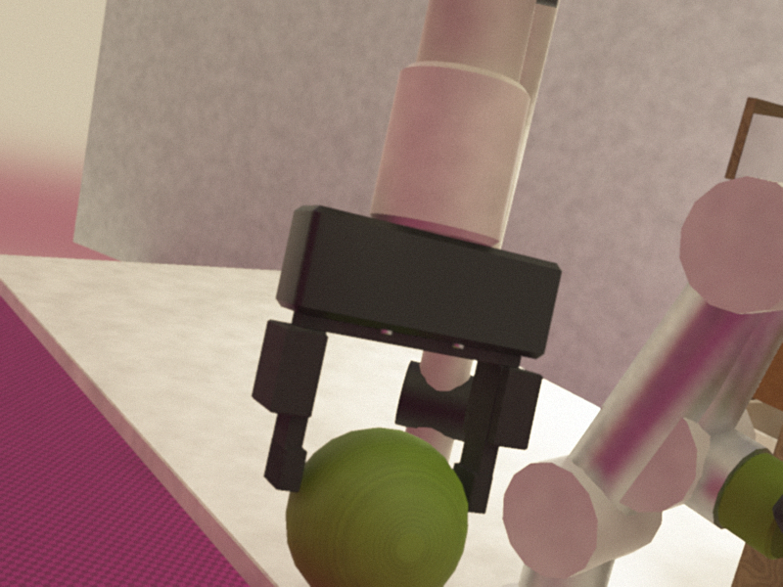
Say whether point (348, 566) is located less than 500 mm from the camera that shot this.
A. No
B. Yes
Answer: B
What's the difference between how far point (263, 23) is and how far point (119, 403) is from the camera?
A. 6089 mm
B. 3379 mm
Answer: B
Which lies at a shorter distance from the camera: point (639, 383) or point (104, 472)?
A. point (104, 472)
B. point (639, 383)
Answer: B
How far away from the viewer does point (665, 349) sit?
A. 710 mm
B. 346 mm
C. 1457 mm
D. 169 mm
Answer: A
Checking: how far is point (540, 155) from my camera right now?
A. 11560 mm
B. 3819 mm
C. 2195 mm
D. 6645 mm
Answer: B
